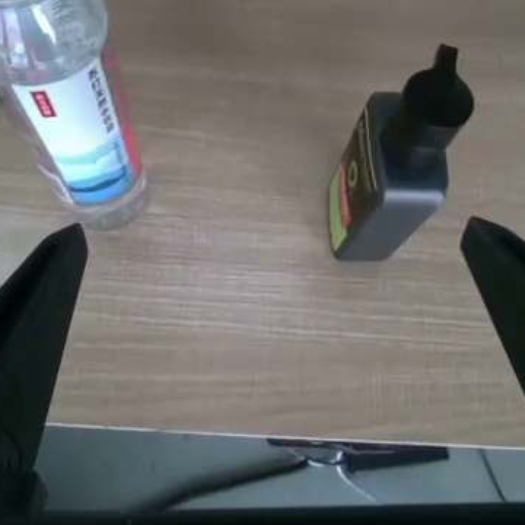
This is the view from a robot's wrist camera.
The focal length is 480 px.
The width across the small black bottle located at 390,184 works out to 5.6 cm.
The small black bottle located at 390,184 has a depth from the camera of 22.5 cm.
